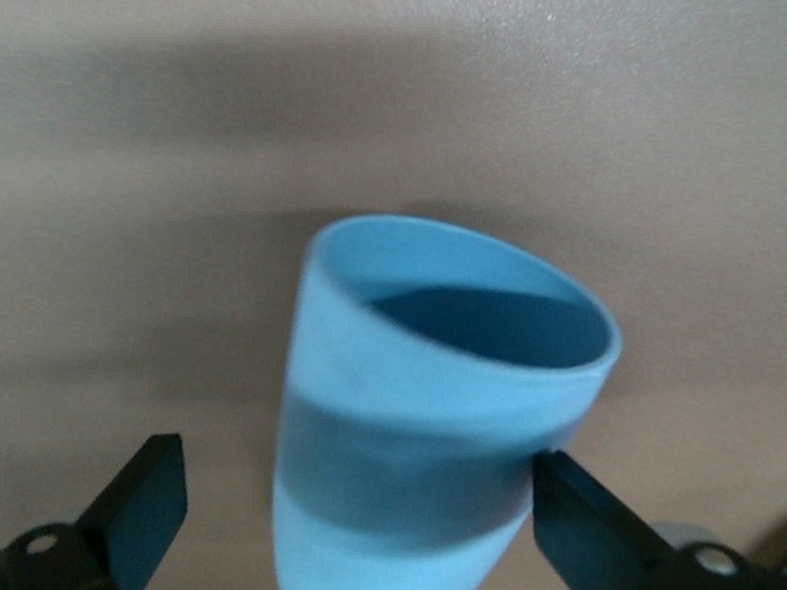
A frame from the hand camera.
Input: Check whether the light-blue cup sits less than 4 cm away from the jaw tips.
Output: No
